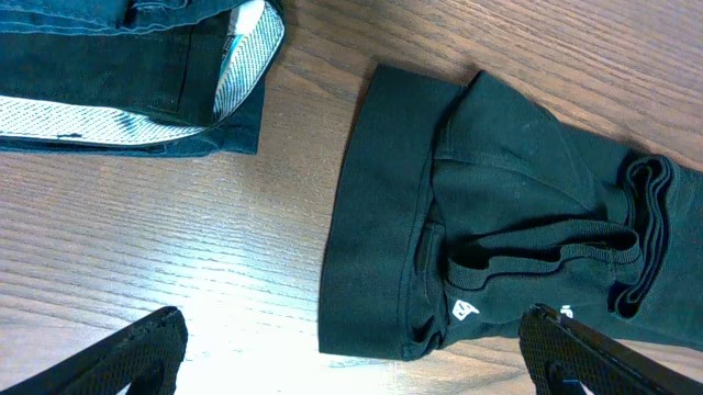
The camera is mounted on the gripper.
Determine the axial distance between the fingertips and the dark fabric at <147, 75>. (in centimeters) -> 10.4
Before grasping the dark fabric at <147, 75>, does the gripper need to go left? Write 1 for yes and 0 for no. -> 1
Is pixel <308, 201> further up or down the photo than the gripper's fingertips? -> up
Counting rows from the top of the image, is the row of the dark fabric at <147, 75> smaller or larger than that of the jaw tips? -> smaller
